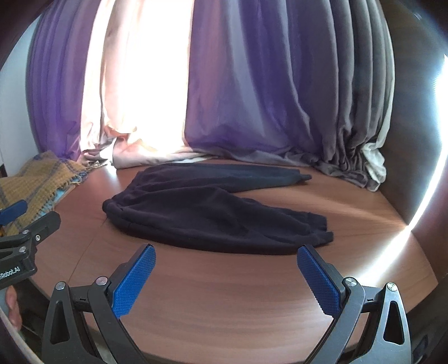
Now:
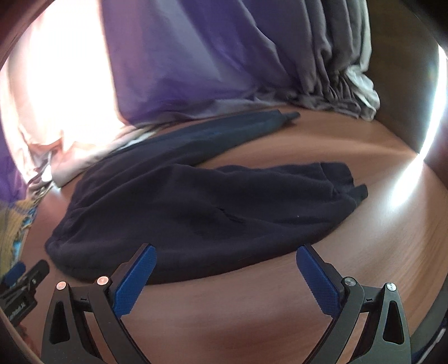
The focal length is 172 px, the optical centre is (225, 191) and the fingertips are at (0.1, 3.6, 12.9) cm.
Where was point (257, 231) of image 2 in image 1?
[253, 237]
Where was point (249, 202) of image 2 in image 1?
[254, 222]
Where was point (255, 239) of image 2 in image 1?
[250, 240]
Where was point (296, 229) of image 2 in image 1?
[275, 243]
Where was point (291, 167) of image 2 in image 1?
[287, 210]
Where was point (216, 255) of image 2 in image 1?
[225, 240]
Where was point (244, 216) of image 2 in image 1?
[248, 227]
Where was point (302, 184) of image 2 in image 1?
[289, 221]
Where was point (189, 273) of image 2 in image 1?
[206, 246]
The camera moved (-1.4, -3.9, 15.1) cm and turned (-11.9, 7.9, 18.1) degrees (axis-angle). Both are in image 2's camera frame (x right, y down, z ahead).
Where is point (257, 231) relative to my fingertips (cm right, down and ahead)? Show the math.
Same point in image 1: (253, 237)
Lens distortion: small
Without the rotation = (253, 237) rotated by (11.9, -7.9, -18.1) degrees = (236, 194)
Shift in y = 194 − 231 = -37 px
Pixels from centre = 194 − 191 = 3 px
Depth = (focal length × move down − pixels from centre × move ahead) ÷ shift = (172 × (-3.9) − 3 × 15.1) ÷ (-37) = (-670.8 − 45.3) ÷ (-37) = -716.1 ÷ (-37) = 19.4 cm
Right of the camera = (x − centre x) × depth ÷ focal length = (257 − 225) × 19.4 ÷ 172 = 3.6 cm
Down from the camera = (y − centre y) × depth ÷ focal length = (231 − 191) × 19.4 ÷ 172 = 4.5 cm
From the fingertips = (right, down, depth) − fingertips = (3.6, 4.5, 19.4) − (0.1, 3.6, 12.9) = (3.5, 0.9, 6.5) cm
Between the fingers? no
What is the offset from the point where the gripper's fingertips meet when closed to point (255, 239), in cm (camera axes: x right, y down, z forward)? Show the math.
Same point in image 1: (250, 240)
Lens distortion: small
Without the rotation = (250, 240) rotated by (11.9, -7.9, -18.1) degrees = (234, 197)
Shift in y = 197 − 239 = -42 px
Pixels from centre = 197 − 191 = 6 px
Depth = (focal length × move down − pixels from centre × move ahead) ÷ shift = (172 × (-3.9) − 6 × 15.1) ÷ (-42) = (-670.8 − 90.6) ÷ (-42) = -761.4 ÷ (-42) = 18.1 cm
Right of the camera ≈ 3.3 cm
Down from the camera ≈ 5.2 cm
From the fingertips = (right, down, depth) − fingertips = (3.3, 5.2, 18.1) − (0.1, 3.6, 12.9) = (3.2, 1.6, 5.2) cm
Between the fingers? no
